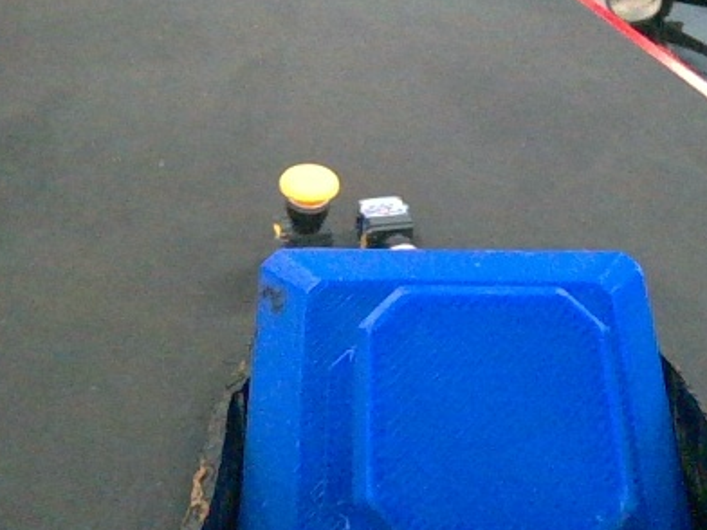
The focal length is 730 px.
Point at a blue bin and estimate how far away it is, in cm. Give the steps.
Pixel: (462, 449)
Edge pixels: (247, 431), (671, 431)
Size in the image = 671 - 247 = 424 px
Real size: about 4.3 cm
Distance = focal length * real size / size in the image = 730 * 4.3 / 424 = 7.4 cm
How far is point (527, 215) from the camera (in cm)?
61.4
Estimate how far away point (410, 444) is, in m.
0.072
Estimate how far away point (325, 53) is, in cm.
83.8
